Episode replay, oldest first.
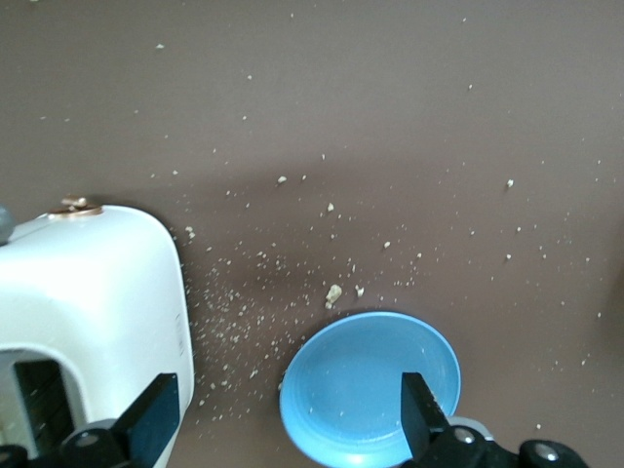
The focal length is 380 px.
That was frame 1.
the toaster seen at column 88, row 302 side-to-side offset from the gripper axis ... left: 0.118m
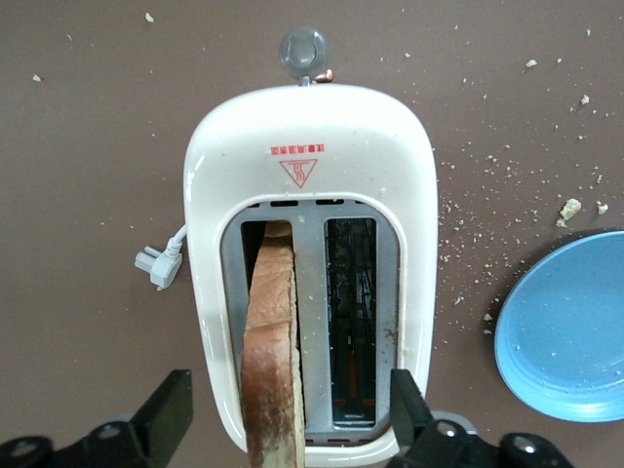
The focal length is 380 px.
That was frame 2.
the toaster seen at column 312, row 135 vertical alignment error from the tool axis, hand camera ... up: 0.107m
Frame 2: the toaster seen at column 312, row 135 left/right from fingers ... right: 0.009m
